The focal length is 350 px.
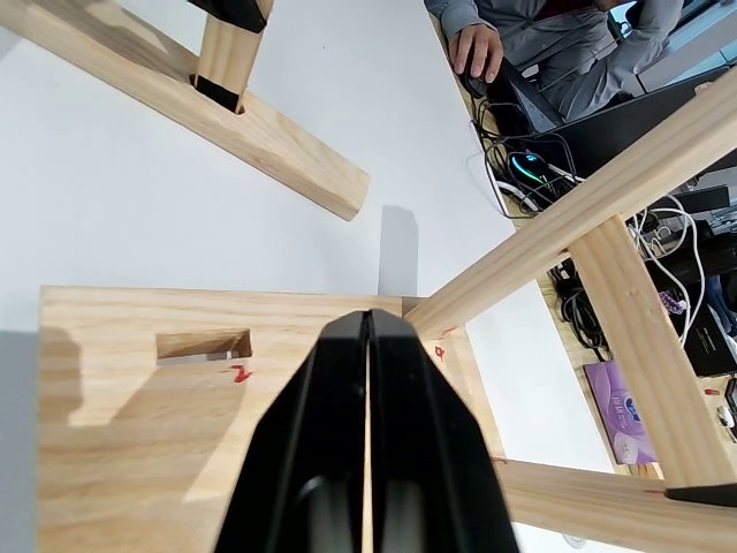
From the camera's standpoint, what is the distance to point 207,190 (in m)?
0.197

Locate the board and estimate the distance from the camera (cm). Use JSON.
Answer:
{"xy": [128, 451], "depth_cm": 11.3}

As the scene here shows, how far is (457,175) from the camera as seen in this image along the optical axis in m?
0.398

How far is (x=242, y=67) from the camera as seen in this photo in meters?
0.189

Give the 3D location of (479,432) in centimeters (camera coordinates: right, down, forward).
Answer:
(2.0, 2.4, 6.2)

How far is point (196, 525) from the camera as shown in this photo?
11.7 centimetres

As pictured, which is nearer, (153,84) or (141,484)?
(141,484)

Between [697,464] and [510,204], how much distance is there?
0.386 meters

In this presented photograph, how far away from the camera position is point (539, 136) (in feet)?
1.718

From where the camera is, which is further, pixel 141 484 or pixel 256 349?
pixel 256 349

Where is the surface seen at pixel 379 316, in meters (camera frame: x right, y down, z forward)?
(0.003, 0.005, 0.093)

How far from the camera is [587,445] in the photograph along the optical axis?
35.6cm

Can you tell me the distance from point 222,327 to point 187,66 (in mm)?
160

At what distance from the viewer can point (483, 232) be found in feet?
1.269

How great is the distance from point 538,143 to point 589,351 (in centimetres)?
31.0

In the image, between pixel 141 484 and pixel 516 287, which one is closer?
pixel 141 484

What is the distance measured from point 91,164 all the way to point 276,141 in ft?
0.325

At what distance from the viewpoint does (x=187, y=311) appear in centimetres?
14.1
